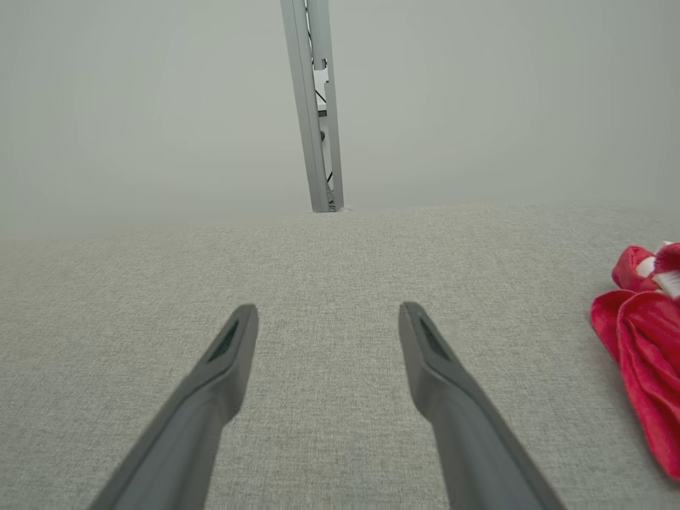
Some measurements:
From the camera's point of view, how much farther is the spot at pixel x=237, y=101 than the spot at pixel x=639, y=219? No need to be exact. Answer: Roughly 23 centimeters.
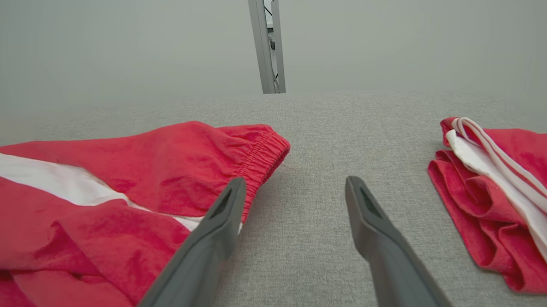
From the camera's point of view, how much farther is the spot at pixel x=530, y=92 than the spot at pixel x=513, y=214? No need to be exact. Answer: Roughly 43 centimeters.
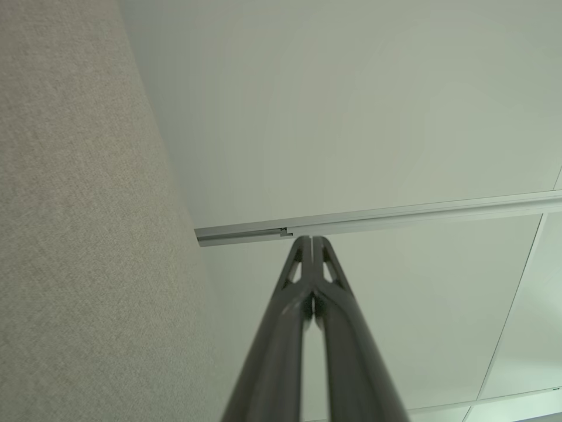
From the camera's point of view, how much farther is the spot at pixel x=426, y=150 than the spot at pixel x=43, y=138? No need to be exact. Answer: Roughly 36 centimeters.
